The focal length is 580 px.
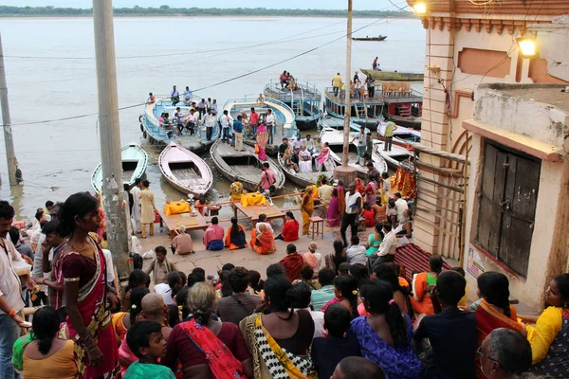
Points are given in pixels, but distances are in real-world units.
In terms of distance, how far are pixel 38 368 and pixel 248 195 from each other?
391 inches

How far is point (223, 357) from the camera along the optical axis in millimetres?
3754

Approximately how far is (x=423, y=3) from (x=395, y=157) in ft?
45.6

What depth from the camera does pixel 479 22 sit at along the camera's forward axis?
9328mm

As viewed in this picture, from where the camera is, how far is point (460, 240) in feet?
27.7

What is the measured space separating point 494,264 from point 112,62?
5700 millimetres

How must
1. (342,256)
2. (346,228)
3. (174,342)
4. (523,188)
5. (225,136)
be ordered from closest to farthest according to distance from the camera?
1. (174,342)
2. (523,188)
3. (342,256)
4. (346,228)
5. (225,136)

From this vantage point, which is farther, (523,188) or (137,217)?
(137,217)

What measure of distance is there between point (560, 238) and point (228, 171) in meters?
16.1

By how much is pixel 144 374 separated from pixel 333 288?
10.1 ft

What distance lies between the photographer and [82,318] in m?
3.65

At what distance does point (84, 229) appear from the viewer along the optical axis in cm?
365

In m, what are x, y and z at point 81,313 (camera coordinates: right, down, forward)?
(-1.31, 0.80, 3.71)

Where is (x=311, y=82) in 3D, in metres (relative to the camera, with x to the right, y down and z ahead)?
(2.50, -9.88, 53.31)

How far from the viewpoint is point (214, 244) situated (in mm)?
11281

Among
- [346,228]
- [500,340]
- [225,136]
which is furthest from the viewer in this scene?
[225,136]

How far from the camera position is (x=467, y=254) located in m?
7.52

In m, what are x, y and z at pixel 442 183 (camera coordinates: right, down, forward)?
(2.77, -0.11, 10.10)

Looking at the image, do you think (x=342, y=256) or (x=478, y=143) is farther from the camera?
(x=342, y=256)

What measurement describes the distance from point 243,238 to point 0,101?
33.8 feet

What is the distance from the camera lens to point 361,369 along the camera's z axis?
2666mm

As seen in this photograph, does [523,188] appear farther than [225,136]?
No

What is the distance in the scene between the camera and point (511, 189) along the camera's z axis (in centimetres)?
645
